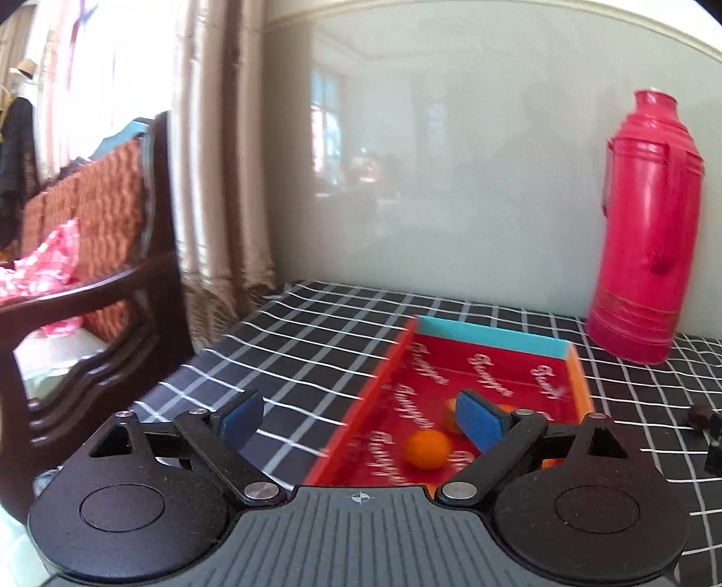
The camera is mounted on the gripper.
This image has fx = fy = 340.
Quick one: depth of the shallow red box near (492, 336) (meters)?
0.308 meters.
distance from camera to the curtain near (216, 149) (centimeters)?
46.4 centimeters.
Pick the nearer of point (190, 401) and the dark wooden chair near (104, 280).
Point (190, 401).
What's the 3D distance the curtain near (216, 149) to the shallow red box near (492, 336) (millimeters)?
485 millimeters.
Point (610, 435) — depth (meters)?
0.073 meters.
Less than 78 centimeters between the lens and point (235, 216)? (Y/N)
Y.
